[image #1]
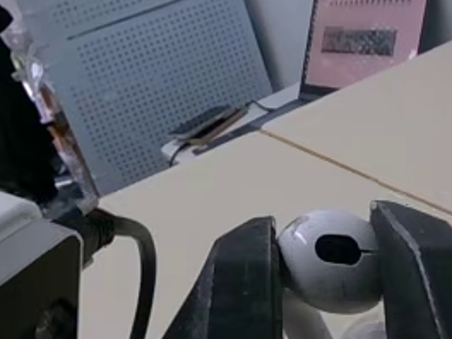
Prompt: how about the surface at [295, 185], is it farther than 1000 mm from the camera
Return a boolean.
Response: false

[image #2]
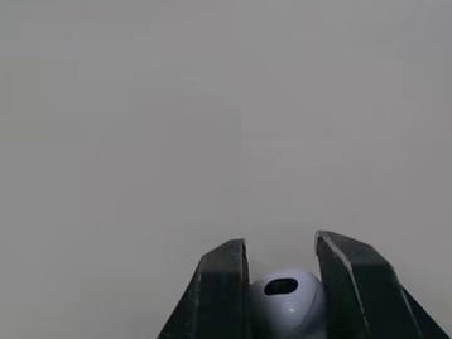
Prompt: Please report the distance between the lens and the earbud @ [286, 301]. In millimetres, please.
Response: 84

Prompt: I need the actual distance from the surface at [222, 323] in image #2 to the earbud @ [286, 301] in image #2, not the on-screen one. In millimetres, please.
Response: 20

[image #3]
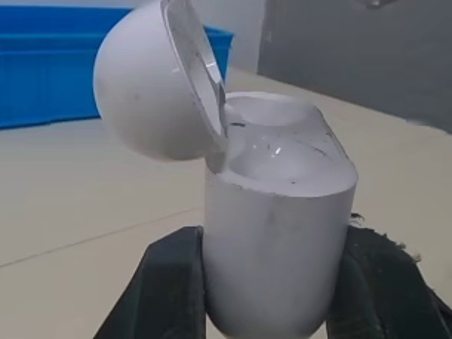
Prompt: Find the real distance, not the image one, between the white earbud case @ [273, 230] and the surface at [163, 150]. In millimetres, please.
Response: 18

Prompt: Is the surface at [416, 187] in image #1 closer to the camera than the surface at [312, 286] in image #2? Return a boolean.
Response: false

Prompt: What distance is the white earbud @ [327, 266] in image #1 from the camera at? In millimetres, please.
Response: 92

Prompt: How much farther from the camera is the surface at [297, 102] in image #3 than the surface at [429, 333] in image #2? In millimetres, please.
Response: 20

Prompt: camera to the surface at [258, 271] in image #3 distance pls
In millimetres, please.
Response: 77

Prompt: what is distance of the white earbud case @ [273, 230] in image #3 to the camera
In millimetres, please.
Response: 74

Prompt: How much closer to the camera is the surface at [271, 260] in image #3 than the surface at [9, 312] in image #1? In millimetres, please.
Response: 58

